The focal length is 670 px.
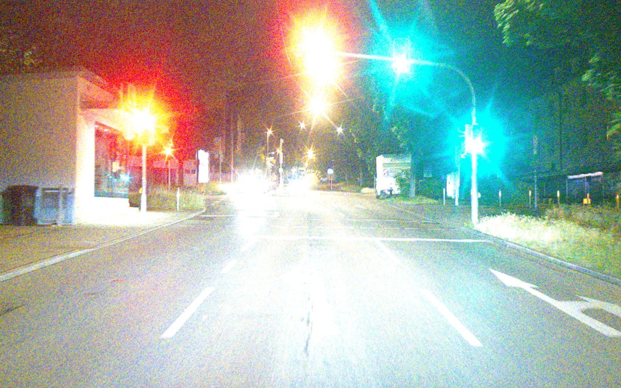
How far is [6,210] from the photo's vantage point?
62.8 ft

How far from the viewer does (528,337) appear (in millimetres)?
6534

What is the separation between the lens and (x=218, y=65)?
2795 centimetres

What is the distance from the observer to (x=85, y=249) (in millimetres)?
13532

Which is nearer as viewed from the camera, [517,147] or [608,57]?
[608,57]

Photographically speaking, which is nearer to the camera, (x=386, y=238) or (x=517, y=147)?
(x=386, y=238)

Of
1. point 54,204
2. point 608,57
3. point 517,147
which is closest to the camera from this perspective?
point 608,57

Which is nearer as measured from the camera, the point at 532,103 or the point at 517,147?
the point at 532,103

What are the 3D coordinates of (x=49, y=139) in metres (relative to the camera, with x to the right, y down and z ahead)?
(-7.49, -1.48, 19.37)

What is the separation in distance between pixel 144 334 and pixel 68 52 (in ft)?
95.7

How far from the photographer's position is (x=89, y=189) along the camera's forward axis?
2003cm

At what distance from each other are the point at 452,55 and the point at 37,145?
25359mm

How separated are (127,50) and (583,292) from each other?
22815 mm

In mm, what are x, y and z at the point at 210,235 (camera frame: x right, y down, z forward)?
(-2575, 1013, 17362)

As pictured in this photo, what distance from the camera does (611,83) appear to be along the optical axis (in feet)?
39.5

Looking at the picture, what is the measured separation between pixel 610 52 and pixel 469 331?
6.83m

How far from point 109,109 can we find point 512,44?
1146 centimetres

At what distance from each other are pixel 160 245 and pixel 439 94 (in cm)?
2782

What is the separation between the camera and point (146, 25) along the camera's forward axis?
27.0 m

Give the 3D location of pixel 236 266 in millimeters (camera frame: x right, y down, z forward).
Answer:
(-1247, 1161, 11300)

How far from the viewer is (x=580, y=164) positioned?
45.9m

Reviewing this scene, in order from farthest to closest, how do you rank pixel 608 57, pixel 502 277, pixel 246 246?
pixel 246 246 > pixel 608 57 > pixel 502 277

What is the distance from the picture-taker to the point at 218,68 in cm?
2781
